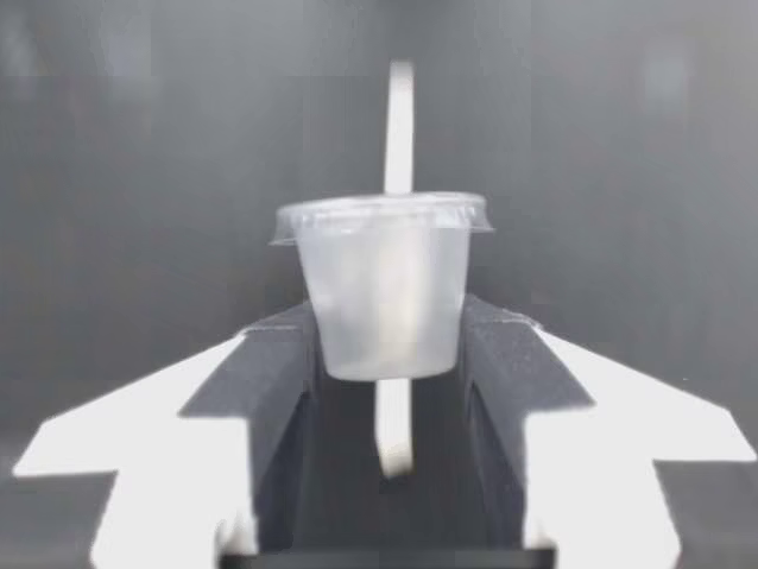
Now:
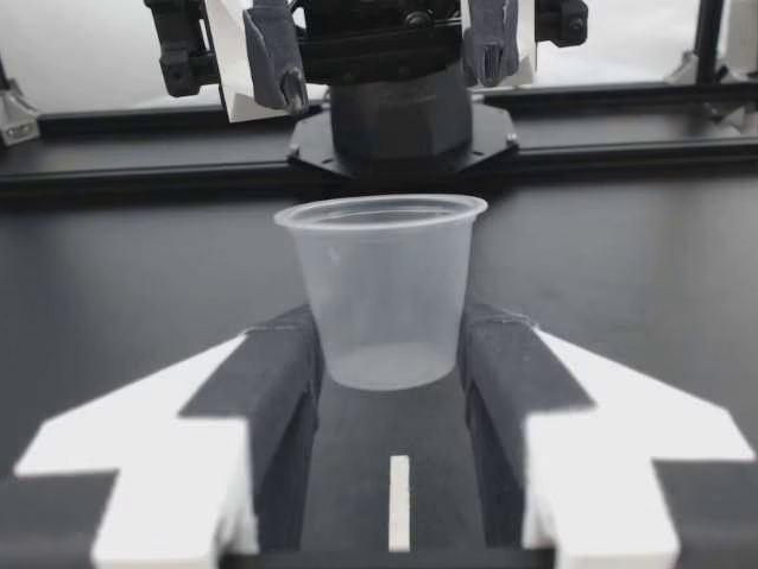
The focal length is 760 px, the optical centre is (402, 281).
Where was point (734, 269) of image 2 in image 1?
out of view
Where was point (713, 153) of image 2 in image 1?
out of view
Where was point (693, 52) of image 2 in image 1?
out of view
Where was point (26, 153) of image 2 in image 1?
out of view
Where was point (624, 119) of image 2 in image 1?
out of view
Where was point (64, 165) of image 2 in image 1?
out of view
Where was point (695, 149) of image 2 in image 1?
out of view
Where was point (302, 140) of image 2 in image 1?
out of view
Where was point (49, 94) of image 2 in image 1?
out of view
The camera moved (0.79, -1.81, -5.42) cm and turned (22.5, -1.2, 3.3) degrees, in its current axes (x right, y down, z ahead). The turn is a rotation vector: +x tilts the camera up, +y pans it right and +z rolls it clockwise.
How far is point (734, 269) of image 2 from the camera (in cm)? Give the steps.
Match in image 1: out of view, so can't triangulate
Depth ~ 47.6 cm
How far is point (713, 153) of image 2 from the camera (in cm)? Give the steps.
Match in image 1: out of view, so can't triangulate
Depth ~ 62.3 cm
